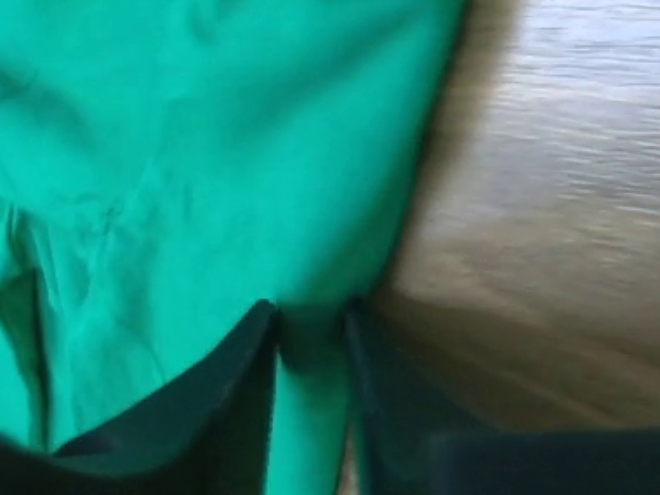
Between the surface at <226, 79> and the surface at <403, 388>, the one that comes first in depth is the surface at <403, 388>.
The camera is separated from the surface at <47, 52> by twenty-two centimetres.
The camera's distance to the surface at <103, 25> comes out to nineteen centimetres.
